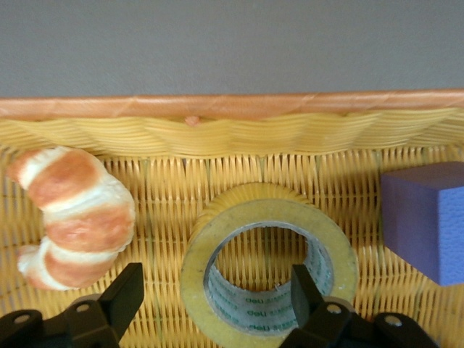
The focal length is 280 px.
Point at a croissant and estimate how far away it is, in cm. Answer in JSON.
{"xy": [85, 206], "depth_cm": 16.9}
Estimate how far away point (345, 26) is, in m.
0.203
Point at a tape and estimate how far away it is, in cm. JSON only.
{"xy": [237, 317], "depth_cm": 19.5}
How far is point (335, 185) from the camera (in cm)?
21.9
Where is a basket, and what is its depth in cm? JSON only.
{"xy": [324, 145], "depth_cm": 19.9}
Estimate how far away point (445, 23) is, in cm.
20.6
